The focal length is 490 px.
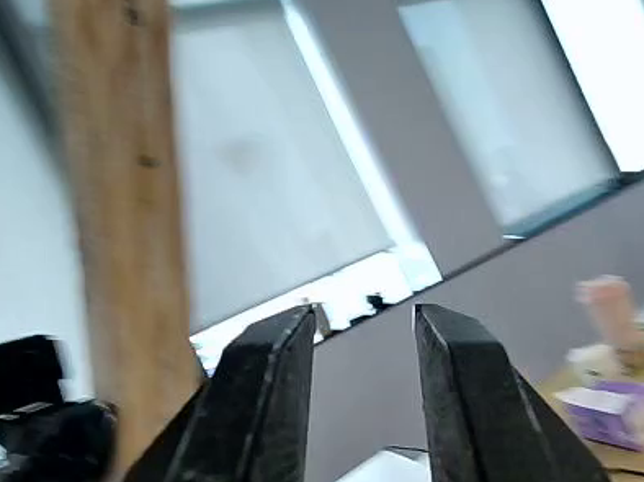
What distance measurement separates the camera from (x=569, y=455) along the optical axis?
0.183ft

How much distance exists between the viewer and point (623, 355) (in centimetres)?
90.8

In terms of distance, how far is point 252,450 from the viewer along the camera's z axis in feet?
0.19

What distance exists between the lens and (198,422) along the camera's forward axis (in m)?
0.06

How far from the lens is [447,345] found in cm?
7.1

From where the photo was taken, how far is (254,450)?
0.191 feet
